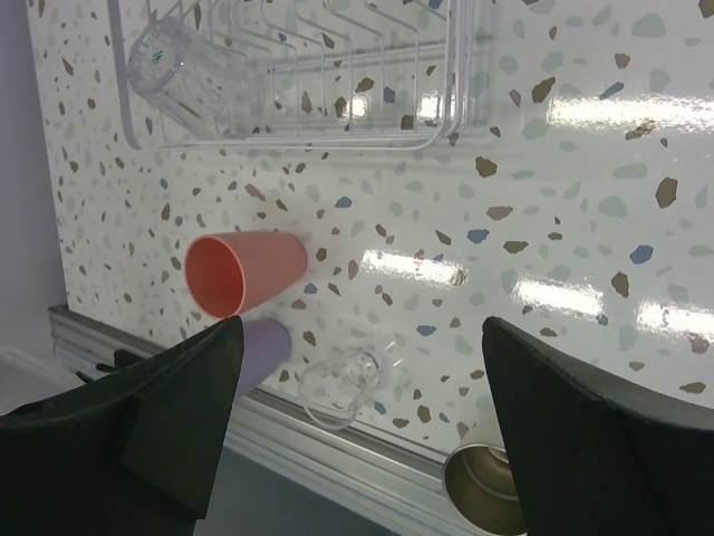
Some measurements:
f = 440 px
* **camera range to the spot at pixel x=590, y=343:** 13.7 in
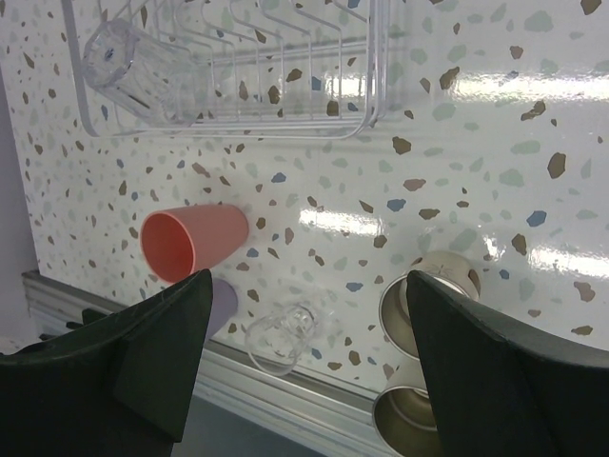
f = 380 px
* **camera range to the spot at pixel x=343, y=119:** 14.6 in
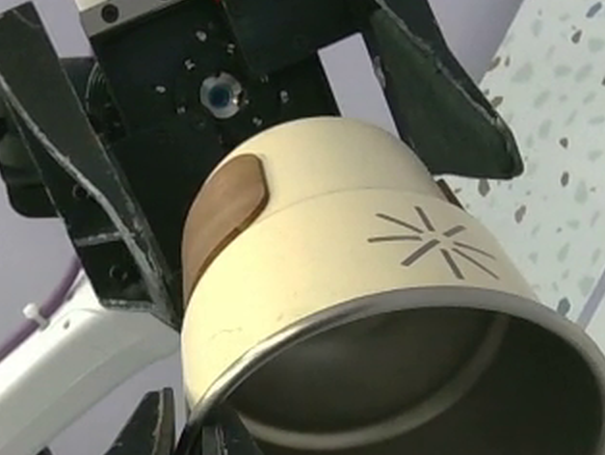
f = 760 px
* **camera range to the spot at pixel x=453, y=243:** 5.3 in
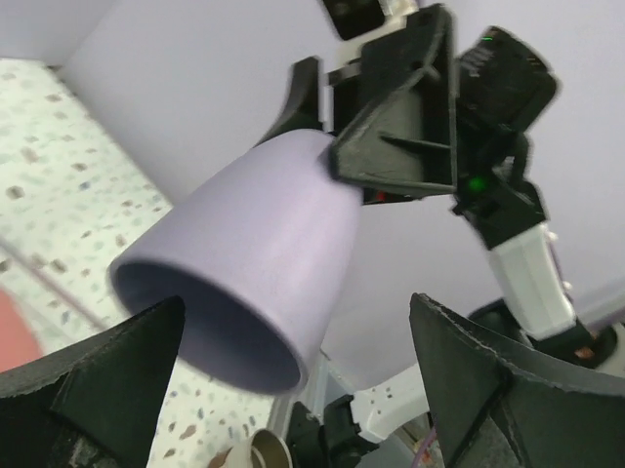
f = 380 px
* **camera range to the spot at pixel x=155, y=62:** 27.9 in
